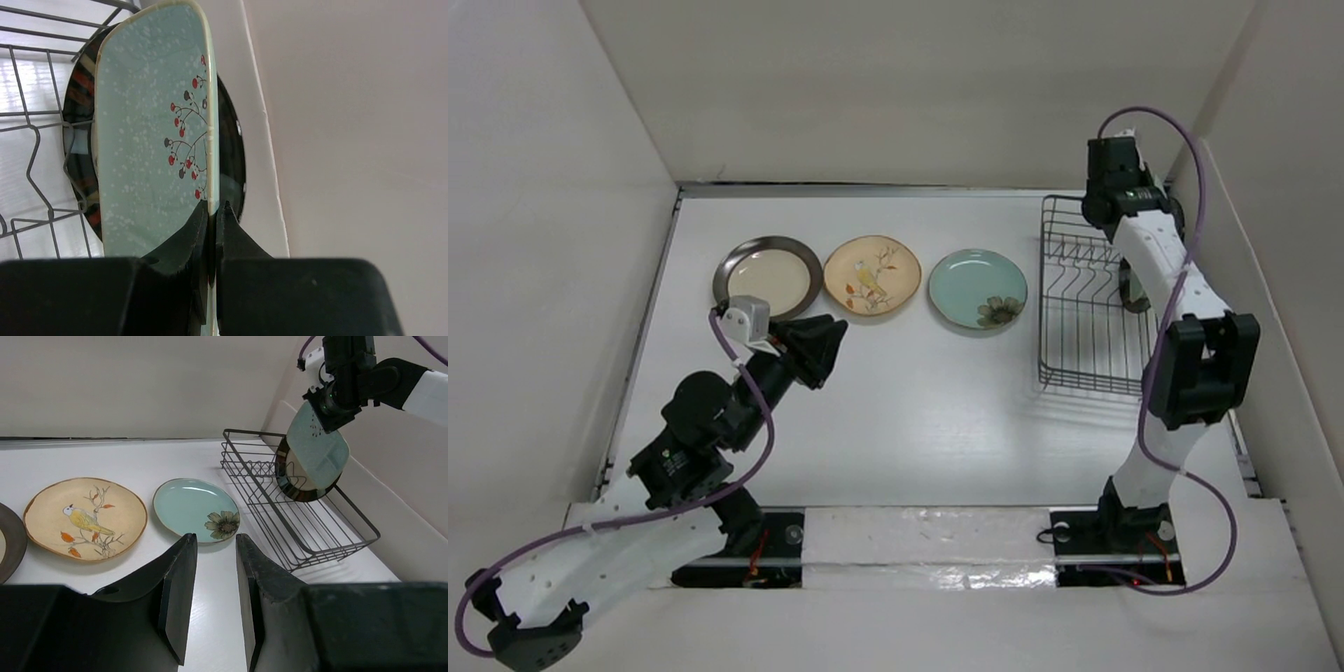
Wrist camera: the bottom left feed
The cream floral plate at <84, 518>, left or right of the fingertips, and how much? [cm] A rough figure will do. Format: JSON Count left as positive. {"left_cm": 25}
